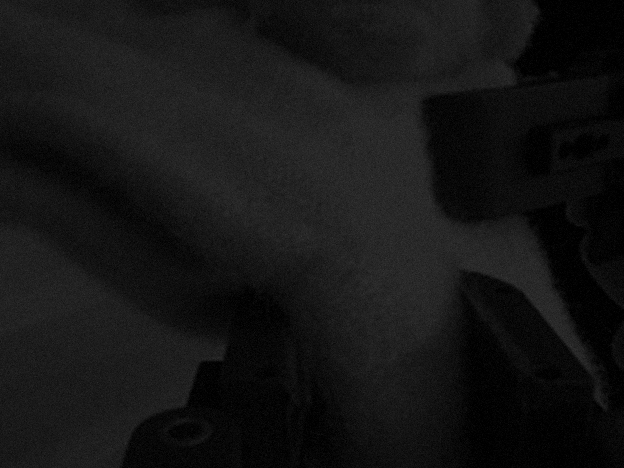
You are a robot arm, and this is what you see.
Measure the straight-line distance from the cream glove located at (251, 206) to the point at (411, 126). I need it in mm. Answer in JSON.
{"value_mm": 47}
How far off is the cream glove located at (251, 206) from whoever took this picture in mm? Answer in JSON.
{"value_mm": 90}
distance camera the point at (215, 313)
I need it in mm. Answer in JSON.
{"value_mm": 102}
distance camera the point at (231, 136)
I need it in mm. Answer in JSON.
{"value_mm": 94}
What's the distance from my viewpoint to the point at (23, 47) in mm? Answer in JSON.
{"value_mm": 96}
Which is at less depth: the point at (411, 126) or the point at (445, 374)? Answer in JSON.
{"value": "point at (445, 374)"}
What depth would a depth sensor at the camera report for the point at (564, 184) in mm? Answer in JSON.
{"value_mm": 135}
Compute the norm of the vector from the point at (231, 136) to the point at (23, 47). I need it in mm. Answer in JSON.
{"value_mm": 32}
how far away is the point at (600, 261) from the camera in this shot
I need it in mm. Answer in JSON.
{"value_mm": 187}
